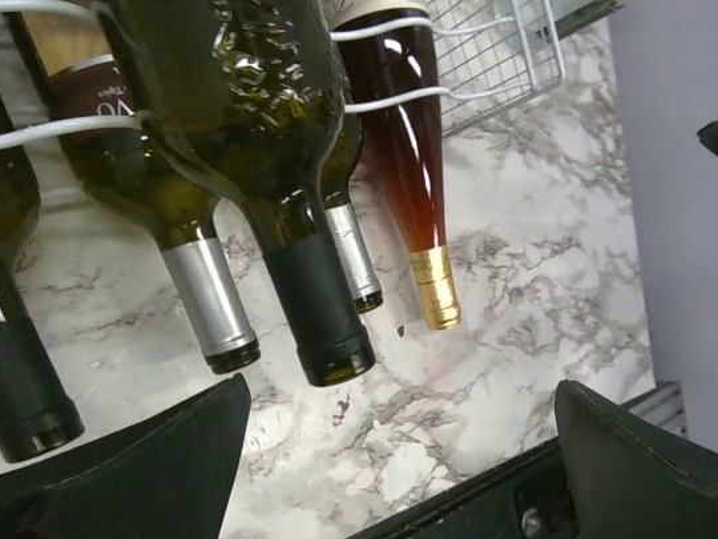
If a bug swapped left and right in a detector, which object would it wrongly call the right one, the gold cap @ 430,265 or the green wine bottle @ 37,419?
the green wine bottle
From the camera's view, the space between the gold cap @ 430,265 and the green wine bottle @ 37,419 lies on which side of the green wine bottle @ 37,419, right or left?
right
